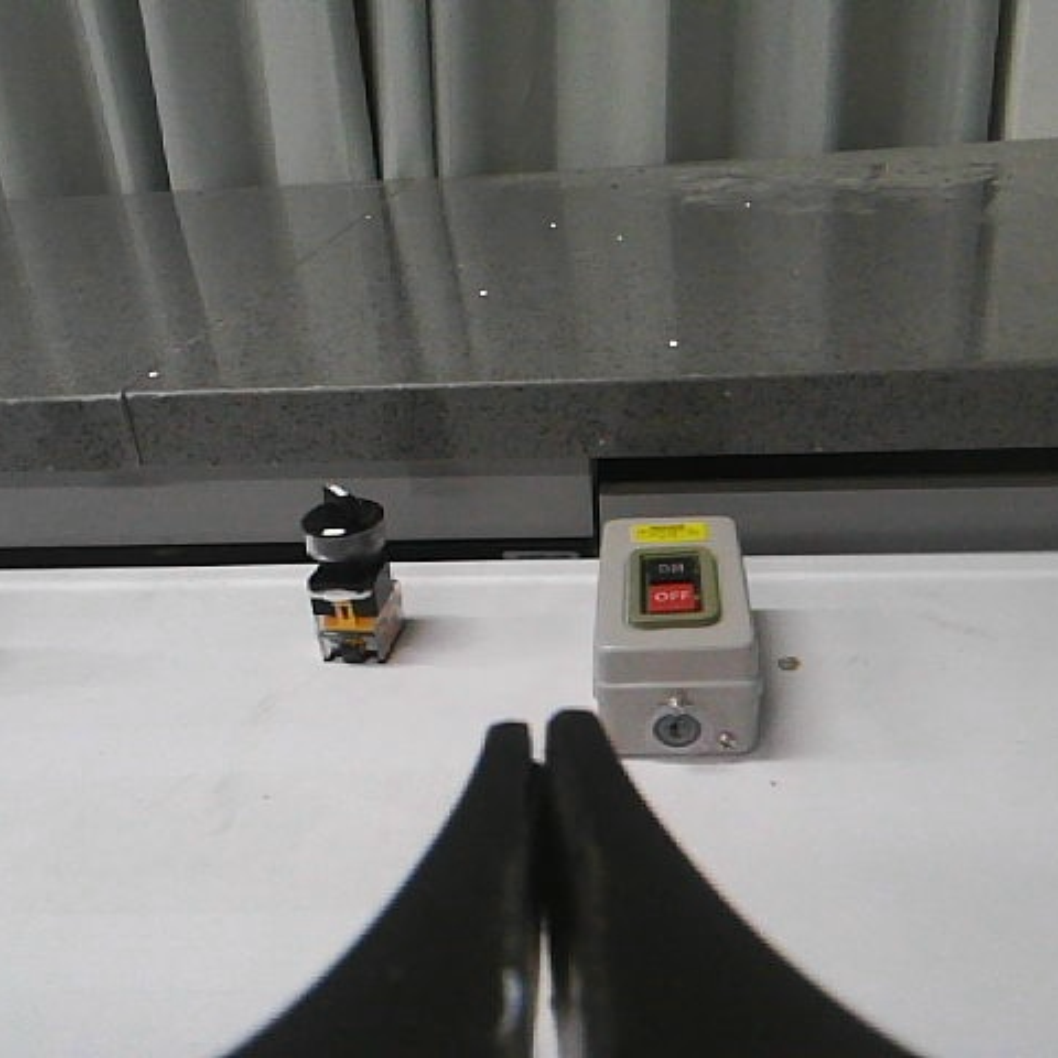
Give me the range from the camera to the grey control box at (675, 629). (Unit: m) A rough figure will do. 0.38m.
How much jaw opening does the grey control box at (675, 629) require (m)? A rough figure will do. 0.06m.
